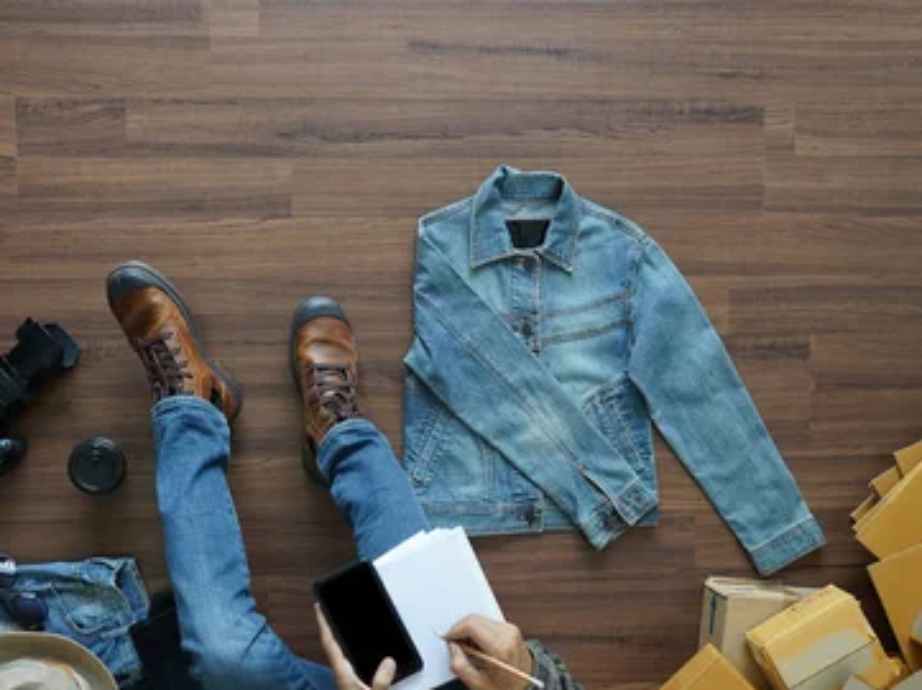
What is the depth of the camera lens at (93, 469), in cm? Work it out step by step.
Endpoints: (67, 466), (127, 466)
Physical size ≈ 10.3 cm
Apparent size = 127 − 67 = 60 px
Focal length ≈ 1140 px
Depth = focal length × physical size ÷ apparent size = 1140 × 10.3 ÷ 60 = 195.7 cm
